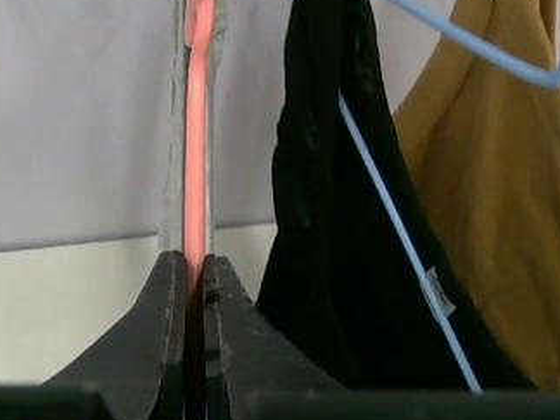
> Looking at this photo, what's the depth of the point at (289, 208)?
around 361 millimetres
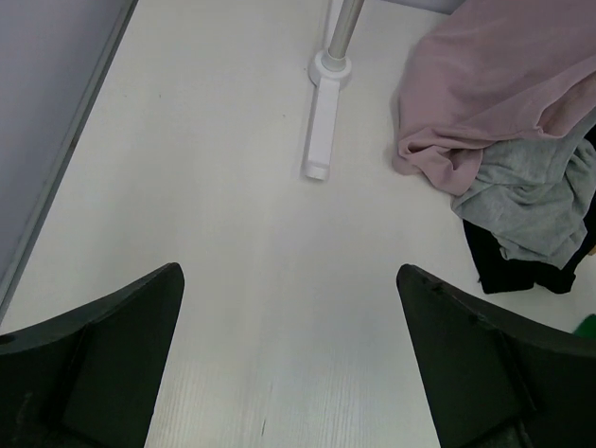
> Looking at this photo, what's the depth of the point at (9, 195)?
around 415 millimetres
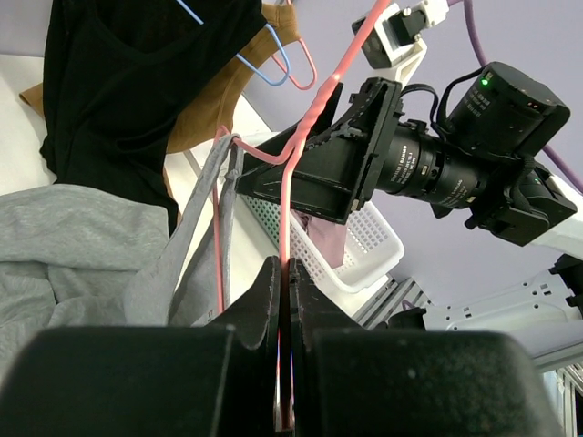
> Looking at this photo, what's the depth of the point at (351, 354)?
around 33 millimetres
